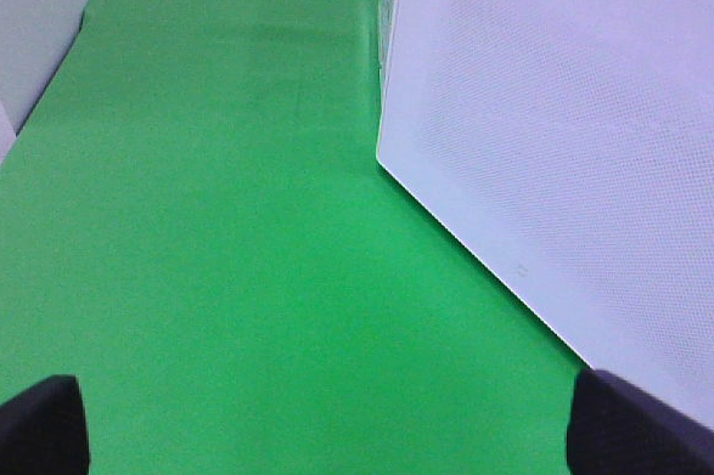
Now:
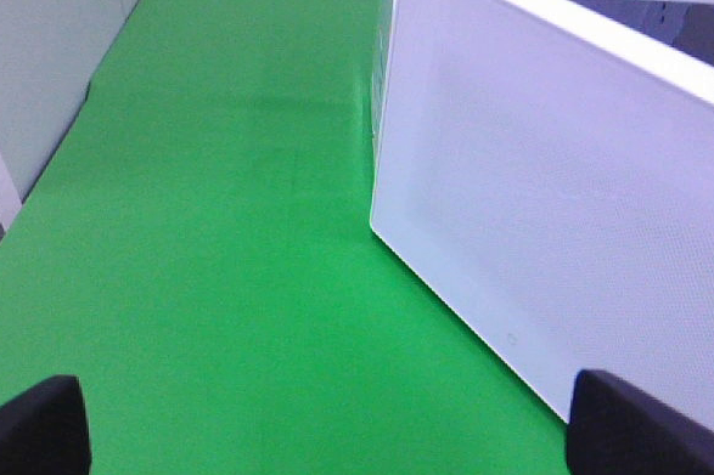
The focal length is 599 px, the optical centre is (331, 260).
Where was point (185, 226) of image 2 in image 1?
[185, 159]
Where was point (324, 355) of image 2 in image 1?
[328, 287]
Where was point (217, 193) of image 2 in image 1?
[217, 126]
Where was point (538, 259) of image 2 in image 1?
[551, 185]
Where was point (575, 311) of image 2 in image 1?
[588, 238]
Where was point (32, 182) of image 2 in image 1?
[26, 114]
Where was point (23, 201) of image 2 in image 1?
[17, 132]
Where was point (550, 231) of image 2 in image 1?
[565, 154]
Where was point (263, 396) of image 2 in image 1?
[267, 327]
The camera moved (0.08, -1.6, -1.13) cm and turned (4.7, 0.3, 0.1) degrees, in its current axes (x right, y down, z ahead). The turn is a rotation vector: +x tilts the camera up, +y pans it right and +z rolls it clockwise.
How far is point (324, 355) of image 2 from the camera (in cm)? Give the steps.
In image 1: (328, 287)
Lens distortion: small
Without the rotation = (328, 287) rotated by (-4.7, -0.3, -0.1) degrees = (325, 337)
Parallax in y = 337 - 355 = -18 px
Pixels from centre = 337 - 260 = 77 px
Depth = (focal length * move down - pixels from centre * move ahead) / parallax = (599 * (-1.6) - 77 * (-1.13)) / (-18) = (-958.4 - (-87.01)) / (-18) = -871.39 / (-18) = 48.4 cm
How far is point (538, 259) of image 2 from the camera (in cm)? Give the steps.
In image 1: (551, 185)
Lens distortion: small
Without the rotation = (551, 185) rotated by (-4.7, -0.3, -0.1) degrees = (546, 234)
Parallax in y = 234 - 259 = -25 px
Pixels from centre = 234 - 260 = -26 px
Depth = (focal length * move down - pixels from centre * move ahead) / parallax = (599 * (-1.6) - (-26) * (-1.13)) / (-25) = (-958.4 - 29.38) / (-25) = -987.78 / (-25) = 39.5 cm
